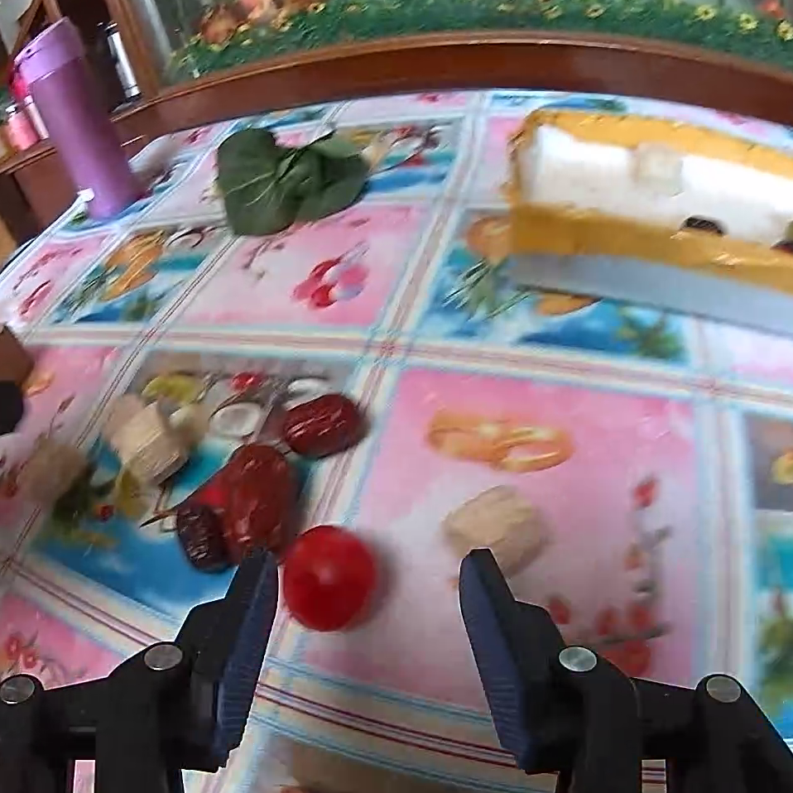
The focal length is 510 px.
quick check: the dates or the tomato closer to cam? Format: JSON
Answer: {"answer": "tomato"}
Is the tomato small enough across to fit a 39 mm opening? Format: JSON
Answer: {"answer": true}
